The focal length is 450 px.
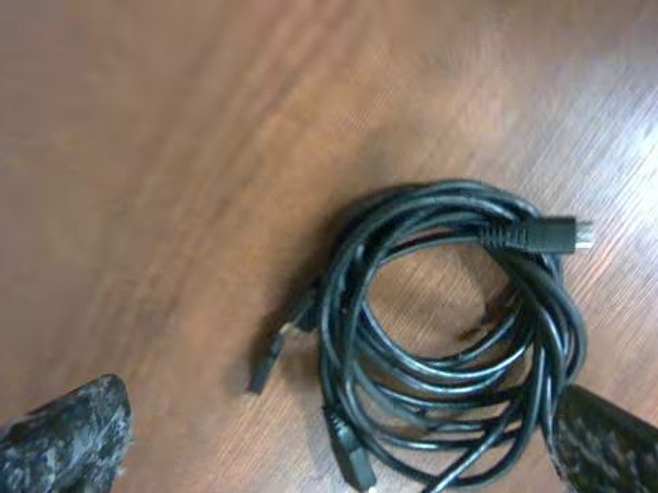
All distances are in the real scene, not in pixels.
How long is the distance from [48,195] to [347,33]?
161 millimetres

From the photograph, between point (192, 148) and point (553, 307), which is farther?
point (192, 148)

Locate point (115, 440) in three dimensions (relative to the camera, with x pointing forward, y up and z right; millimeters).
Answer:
(90, -39, -42)

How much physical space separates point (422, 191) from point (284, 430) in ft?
0.458

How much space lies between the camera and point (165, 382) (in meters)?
0.227

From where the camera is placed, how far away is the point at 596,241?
0.214 metres

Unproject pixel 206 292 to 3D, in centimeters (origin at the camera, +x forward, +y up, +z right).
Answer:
(22.1, -2.3, -6.0)

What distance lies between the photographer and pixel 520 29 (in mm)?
203

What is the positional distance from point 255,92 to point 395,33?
0.070m

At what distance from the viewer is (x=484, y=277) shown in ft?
0.711

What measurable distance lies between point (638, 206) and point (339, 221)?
148 mm

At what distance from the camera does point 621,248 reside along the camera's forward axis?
0.214 meters

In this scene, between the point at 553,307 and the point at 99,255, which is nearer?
the point at 553,307

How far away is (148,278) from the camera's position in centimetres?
22.1

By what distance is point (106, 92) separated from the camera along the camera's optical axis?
0.692 ft

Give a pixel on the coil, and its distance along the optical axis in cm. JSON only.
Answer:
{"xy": [461, 341], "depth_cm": 22.1}

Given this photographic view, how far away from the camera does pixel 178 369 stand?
8.90 inches
